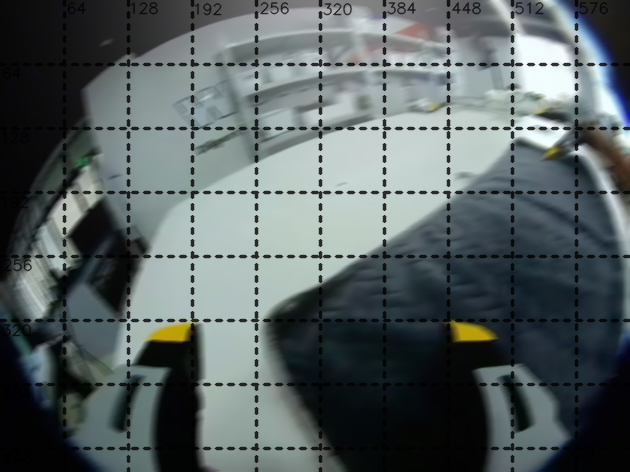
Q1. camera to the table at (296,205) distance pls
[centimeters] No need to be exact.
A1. 36

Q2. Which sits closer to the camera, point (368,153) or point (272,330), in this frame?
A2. point (272,330)

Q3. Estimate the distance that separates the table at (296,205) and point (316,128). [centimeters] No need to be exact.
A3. 201

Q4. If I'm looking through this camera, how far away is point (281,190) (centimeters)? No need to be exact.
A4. 44

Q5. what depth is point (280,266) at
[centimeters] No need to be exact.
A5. 24

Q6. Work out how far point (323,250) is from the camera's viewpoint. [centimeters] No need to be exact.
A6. 24

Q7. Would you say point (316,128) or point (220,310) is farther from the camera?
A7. point (316,128)

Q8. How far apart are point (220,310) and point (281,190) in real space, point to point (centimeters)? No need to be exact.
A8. 30

